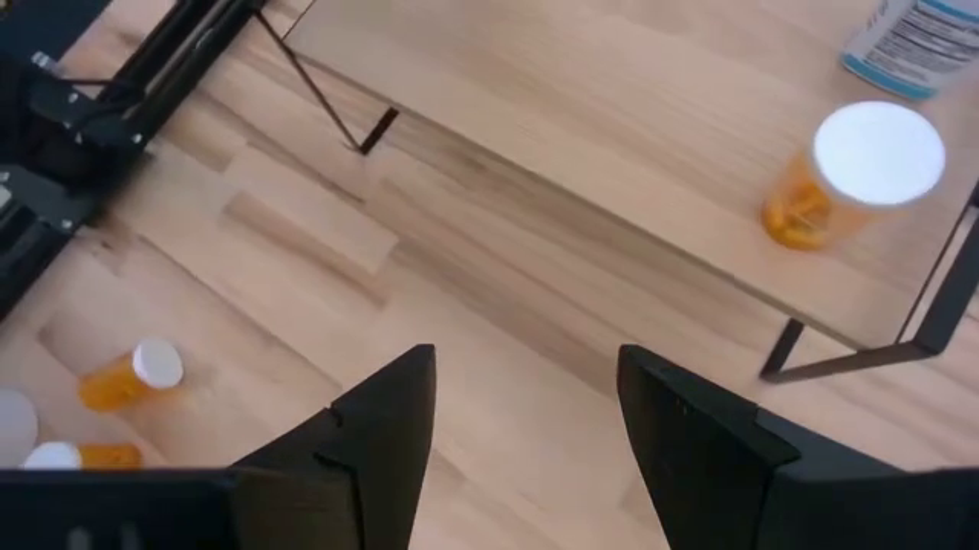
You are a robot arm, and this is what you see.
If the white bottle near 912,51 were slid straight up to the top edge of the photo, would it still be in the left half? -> no
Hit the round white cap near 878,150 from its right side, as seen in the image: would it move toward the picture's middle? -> yes
